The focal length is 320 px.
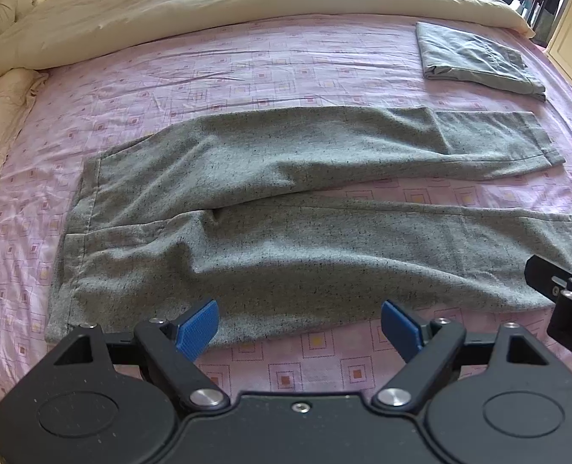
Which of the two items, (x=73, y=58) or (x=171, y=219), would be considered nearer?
(x=171, y=219)

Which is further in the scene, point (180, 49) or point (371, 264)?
point (180, 49)

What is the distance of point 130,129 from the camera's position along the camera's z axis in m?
0.498

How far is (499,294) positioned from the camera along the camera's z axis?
1.008ft

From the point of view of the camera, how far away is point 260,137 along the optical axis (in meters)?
0.459

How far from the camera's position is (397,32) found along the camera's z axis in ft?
1.998

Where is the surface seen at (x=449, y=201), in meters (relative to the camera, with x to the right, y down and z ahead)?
(0.224, -0.041, 0.395)

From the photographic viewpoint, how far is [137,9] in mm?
644

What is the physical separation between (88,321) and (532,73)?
1.033 metres

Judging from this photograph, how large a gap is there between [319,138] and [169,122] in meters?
0.258

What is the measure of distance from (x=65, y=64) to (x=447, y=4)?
42.83 inches

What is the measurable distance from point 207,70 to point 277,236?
0.402 meters

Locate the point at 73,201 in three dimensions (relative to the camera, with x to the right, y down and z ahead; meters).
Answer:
(-0.344, -0.048, 0.430)

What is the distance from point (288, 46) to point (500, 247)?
21.66 inches

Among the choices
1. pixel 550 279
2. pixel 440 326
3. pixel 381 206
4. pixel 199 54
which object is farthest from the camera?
pixel 199 54

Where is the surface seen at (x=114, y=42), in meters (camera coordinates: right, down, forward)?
(-0.457, -0.495, 0.639)

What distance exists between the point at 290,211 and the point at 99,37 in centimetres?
73.7

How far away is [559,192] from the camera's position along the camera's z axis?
0.392 meters

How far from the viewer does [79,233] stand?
38.8 centimetres

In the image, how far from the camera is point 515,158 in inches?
16.45

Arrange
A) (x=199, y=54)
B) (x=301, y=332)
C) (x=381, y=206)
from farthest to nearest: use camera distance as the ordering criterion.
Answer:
1. (x=199, y=54)
2. (x=381, y=206)
3. (x=301, y=332)

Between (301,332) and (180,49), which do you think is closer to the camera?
(301,332)

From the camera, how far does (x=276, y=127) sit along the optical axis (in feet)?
1.523
